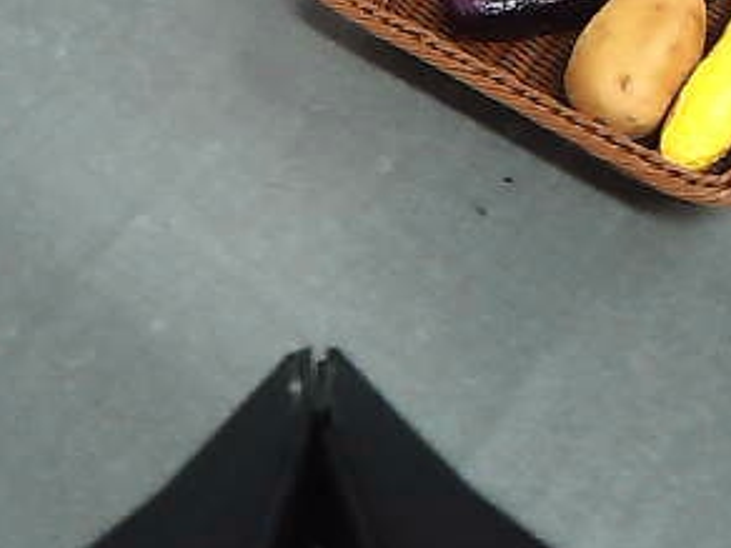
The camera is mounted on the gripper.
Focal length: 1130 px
How far from the point at (639, 48) is the point at (231, 206)? I need it in cm. Number only. -> 23.8
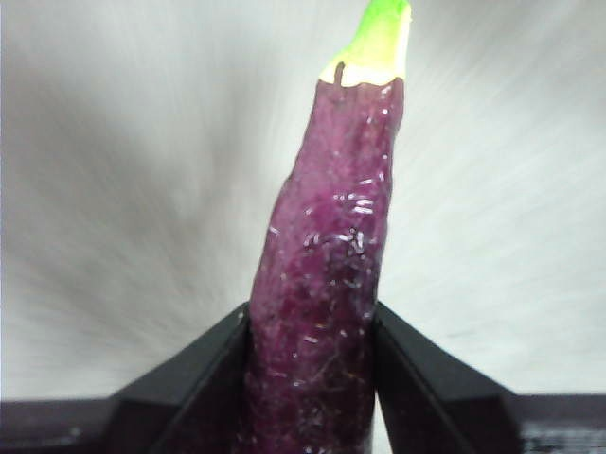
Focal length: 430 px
How far from the point at (307, 140) is the slim purple eggplant @ (327, 274)? I need it in cm. Number only. -> 3.4
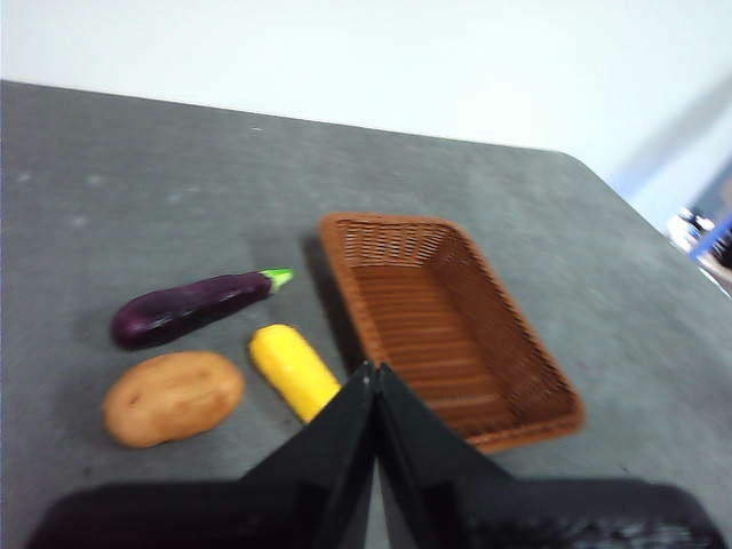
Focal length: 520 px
How far from the point at (381, 177) is the basket @ (442, 325)? I need it in cm. Number only. -> 29.7
